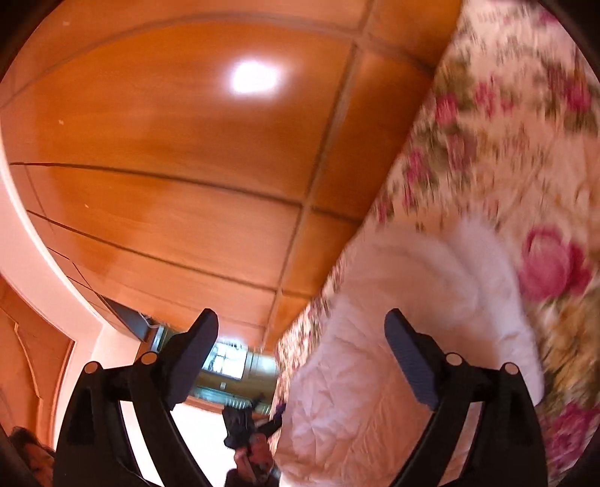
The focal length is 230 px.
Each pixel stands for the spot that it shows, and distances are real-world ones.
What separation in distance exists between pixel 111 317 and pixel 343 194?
2351 millimetres

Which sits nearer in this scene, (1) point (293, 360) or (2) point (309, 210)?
(2) point (309, 210)

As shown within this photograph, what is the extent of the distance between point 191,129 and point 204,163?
0.088m

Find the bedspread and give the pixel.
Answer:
(506, 131)

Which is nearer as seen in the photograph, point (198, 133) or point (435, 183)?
point (435, 183)

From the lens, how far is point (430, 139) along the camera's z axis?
26.6 centimetres

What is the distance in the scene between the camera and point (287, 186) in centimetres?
49.6

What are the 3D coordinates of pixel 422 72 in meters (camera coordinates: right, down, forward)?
(0.214, -0.309, 0.268)

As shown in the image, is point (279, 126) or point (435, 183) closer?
point (435, 183)

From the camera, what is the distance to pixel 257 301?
86.2 cm

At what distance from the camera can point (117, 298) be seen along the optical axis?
1108mm

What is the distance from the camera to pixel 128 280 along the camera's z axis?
2.918 feet

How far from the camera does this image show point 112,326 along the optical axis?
209.5 centimetres

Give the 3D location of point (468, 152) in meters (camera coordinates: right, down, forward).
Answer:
(0.192, -0.111, 0.193)

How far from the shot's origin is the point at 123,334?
2.130m

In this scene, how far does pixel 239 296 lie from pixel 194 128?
62.7 centimetres

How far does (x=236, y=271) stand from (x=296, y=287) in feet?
0.679

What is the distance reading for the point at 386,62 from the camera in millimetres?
271
